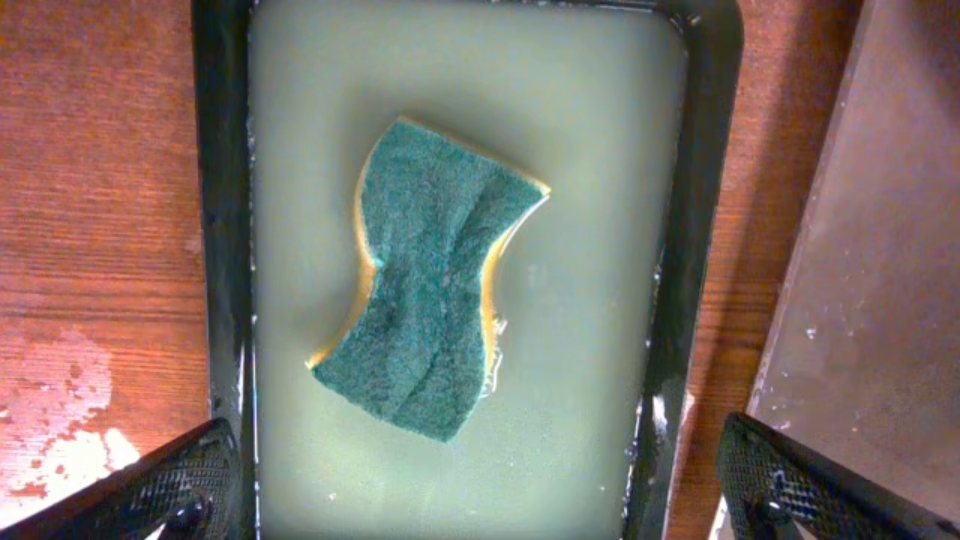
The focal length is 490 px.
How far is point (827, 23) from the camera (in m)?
0.207
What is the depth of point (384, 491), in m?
0.237
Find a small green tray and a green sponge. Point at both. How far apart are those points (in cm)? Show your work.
Small green tray: pixel (683, 225), depth: about 20.2 cm
Green sponge: pixel (428, 278), depth: about 19.3 cm
Offset across the image: about 10.7 cm
Depth offset = 20.2 - 19.3 = 0.9 cm
Straight-line distance = sqrt(offset across the image^2 + depth offset^2) = sqrt(10.7^2 + 0.9^2) = 10.7 cm
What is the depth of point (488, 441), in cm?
23.4
